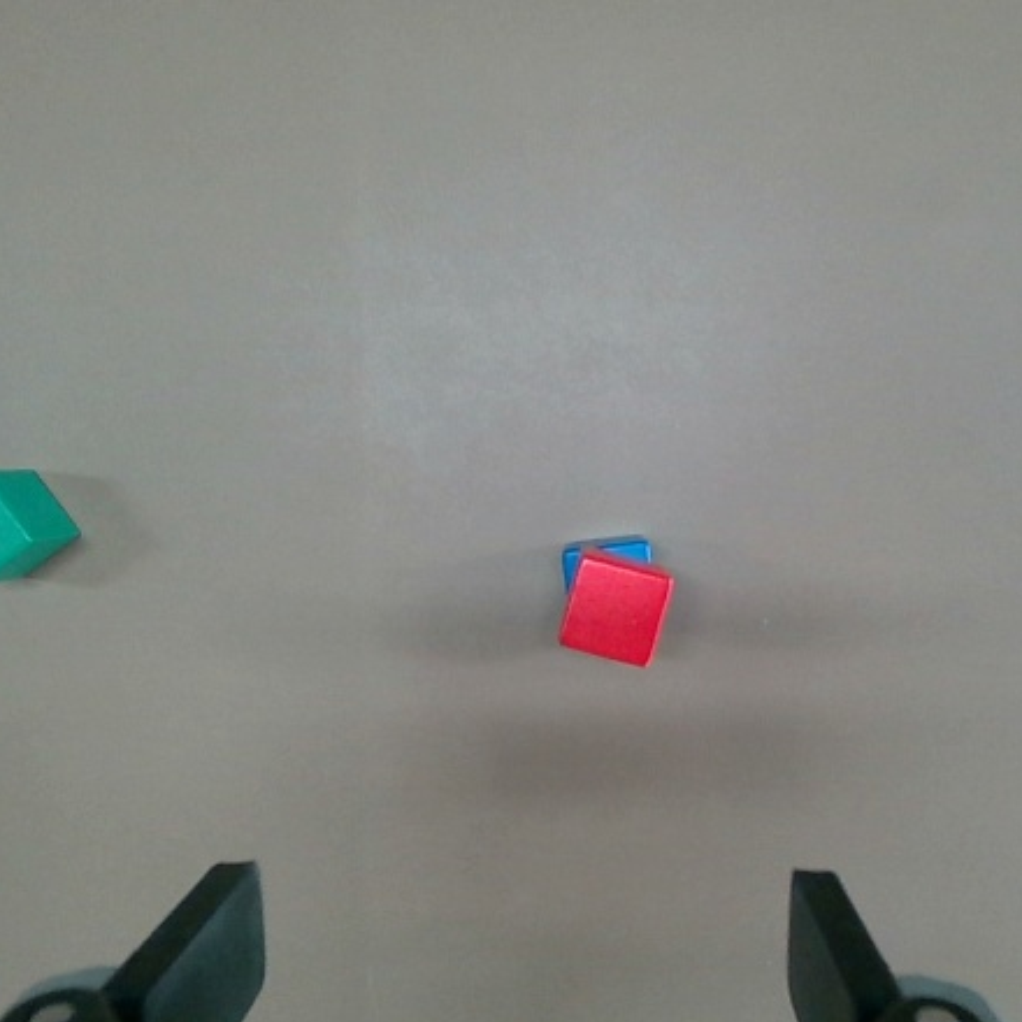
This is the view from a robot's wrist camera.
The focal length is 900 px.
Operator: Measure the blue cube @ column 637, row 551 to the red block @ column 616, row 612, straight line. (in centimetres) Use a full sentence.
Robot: The Euclidean distance from the blue cube @ column 637, row 551 to the red block @ column 616, row 612 measures 5.5 cm.
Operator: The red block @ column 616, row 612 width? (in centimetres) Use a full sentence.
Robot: The width across the red block @ column 616, row 612 works out to 4.9 cm.
